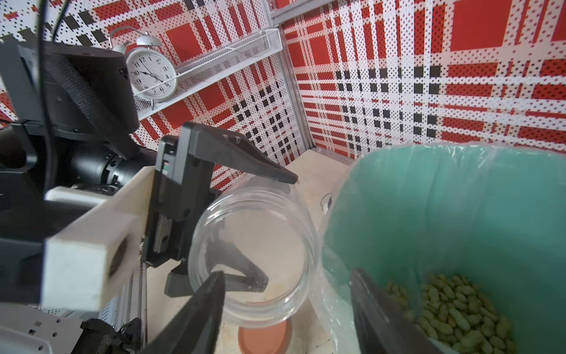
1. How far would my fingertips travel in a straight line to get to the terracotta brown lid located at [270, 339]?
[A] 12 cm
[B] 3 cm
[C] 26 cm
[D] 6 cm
[C] 26 cm
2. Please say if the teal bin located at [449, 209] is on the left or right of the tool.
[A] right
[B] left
[A] right
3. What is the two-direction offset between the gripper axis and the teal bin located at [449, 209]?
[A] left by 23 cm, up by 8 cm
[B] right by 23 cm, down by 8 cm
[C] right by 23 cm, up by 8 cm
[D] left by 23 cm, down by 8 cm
[B] right by 23 cm, down by 8 cm
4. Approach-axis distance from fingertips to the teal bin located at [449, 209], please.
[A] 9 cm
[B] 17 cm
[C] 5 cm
[B] 17 cm
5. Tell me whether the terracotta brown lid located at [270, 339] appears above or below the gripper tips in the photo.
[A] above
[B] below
[B] below
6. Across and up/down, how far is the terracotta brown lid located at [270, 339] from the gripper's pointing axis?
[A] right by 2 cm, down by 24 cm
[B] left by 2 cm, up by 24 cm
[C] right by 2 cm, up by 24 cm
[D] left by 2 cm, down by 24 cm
[D] left by 2 cm, down by 24 cm
